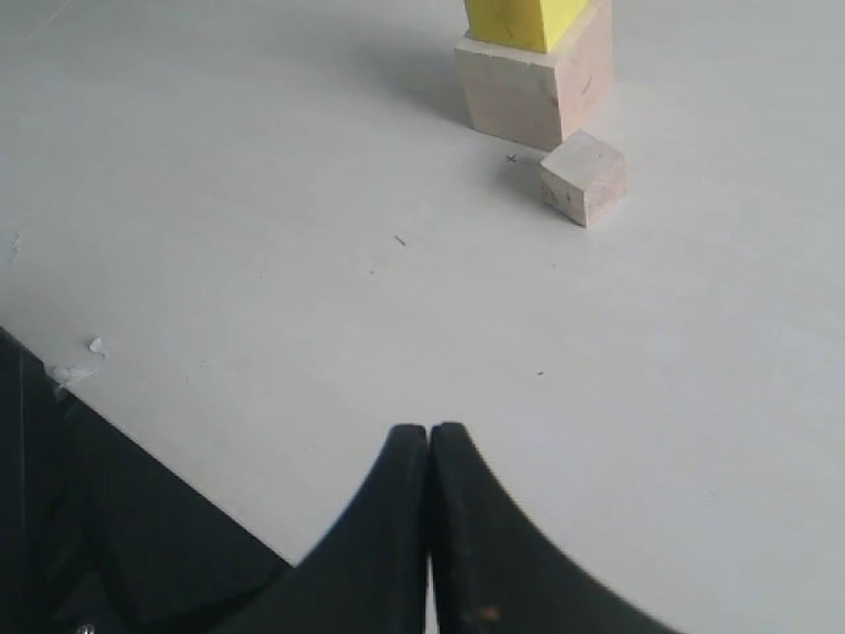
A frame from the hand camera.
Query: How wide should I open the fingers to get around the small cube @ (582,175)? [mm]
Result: 54
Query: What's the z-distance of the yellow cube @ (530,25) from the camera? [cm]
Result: 41.8
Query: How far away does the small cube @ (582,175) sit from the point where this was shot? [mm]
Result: 418
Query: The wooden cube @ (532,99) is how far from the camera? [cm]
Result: 45.6
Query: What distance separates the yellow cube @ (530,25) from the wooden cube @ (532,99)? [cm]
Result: 5.3
